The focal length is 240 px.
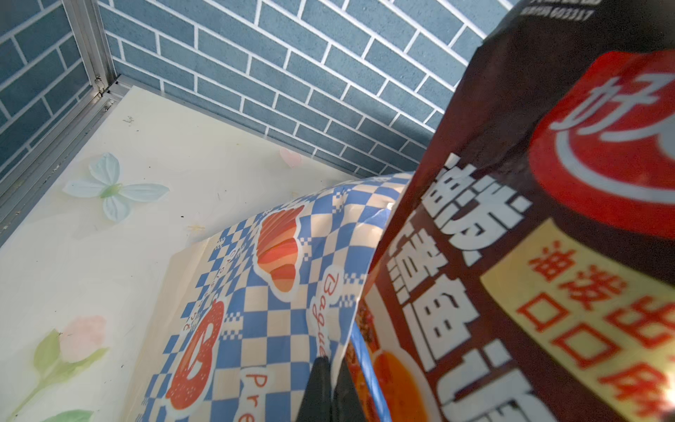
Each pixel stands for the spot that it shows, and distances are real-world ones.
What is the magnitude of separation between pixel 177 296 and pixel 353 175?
0.458 m

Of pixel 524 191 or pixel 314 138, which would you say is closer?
pixel 524 191

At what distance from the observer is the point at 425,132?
0.550 metres

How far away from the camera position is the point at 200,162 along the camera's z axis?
1.442 ft

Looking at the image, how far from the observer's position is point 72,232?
0.311 metres

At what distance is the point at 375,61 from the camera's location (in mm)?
435

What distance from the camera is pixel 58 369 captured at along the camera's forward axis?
252mm

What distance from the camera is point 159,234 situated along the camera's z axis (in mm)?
355

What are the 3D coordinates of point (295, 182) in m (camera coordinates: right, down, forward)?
(-0.078, -0.085, 0.518)

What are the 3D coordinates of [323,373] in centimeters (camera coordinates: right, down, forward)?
(-0.3, 4.8, 8.1)

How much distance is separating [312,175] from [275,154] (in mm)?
94

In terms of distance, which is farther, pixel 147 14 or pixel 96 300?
pixel 147 14

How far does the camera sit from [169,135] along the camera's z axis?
438 mm

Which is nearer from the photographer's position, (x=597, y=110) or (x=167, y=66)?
(x=597, y=110)

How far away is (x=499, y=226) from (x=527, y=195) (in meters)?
0.011

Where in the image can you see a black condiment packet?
[529, 255]

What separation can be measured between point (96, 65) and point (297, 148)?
1.282 ft

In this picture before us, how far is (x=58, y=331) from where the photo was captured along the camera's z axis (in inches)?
10.40
